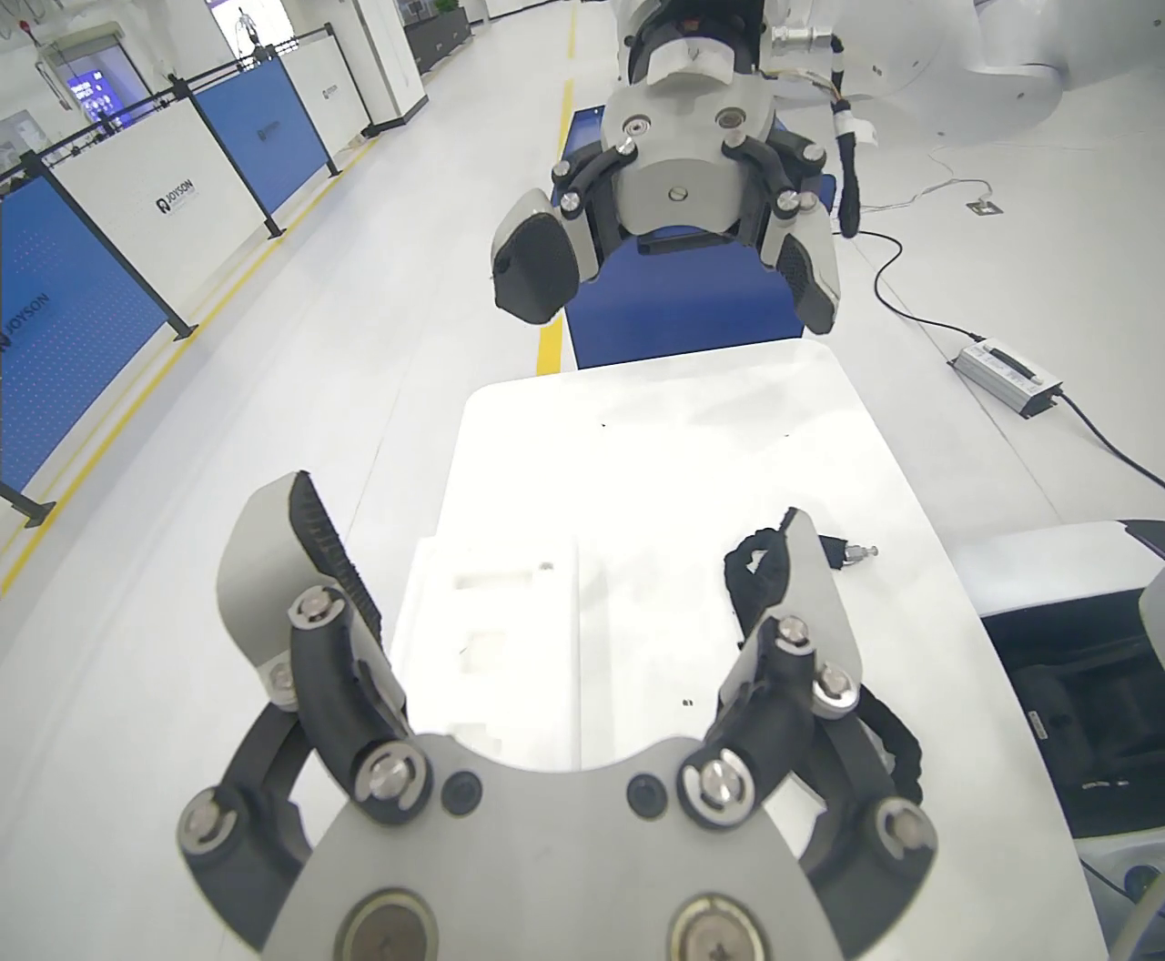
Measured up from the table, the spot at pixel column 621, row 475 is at 0.0 cm.
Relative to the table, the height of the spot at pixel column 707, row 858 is 40.3 cm.
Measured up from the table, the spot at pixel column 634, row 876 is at 40.5 cm.
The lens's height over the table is 47.3 cm.
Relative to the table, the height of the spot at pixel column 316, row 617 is 40.3 cm.
